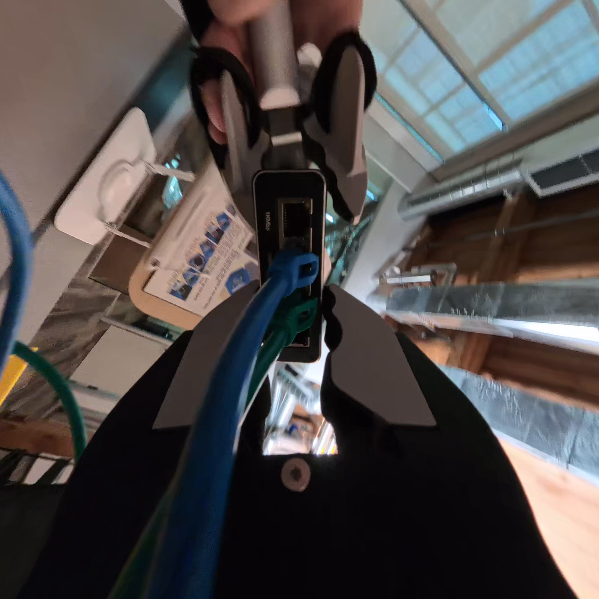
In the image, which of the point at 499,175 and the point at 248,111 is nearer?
the point at 248,111

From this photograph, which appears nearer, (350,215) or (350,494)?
(350,494)

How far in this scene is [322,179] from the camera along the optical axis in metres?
0.094

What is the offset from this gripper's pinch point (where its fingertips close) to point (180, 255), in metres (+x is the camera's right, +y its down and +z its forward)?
(-0.192, -0.066, 0.264)

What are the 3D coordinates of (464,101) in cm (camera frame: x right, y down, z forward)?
(171.5, -205.9, 261.0)

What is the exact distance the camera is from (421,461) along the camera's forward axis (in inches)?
2.18

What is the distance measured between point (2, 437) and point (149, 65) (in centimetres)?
309.6

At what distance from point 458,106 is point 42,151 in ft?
11.947

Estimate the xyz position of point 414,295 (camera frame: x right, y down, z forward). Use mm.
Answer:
(1181, -37, 2590)

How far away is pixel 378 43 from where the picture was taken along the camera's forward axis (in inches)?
97.71

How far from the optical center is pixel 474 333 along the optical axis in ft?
7.724

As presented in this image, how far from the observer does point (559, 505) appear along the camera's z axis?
1.615 metres

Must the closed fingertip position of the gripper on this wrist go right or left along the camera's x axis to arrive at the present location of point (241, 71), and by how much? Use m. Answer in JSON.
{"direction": "left", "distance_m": 0.029}

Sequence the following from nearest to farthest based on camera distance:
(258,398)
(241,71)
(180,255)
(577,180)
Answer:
(258,398) → (241,71) → (180,255) → (577,180)

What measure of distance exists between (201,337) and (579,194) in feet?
11.998

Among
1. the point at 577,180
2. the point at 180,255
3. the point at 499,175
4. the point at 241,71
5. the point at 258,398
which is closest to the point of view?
the point at 258,398

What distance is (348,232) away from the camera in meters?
4.710

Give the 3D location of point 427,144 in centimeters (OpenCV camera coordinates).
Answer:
(164.8, -198.8, 322.5)

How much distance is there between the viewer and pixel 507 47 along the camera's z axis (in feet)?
6.943

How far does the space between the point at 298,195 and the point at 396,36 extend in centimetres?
345.7

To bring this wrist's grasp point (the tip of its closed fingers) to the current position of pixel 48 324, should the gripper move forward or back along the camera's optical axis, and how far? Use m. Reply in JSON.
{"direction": "forward", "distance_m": 1.956}

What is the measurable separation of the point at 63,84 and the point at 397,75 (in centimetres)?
347.1

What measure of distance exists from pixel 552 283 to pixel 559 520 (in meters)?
1.496

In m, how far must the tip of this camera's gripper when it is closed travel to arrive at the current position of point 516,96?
3.596

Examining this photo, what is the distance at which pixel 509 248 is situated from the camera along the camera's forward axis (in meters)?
2.493

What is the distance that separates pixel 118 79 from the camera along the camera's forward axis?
1.065 ft

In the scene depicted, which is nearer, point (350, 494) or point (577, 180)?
point (350, 494)
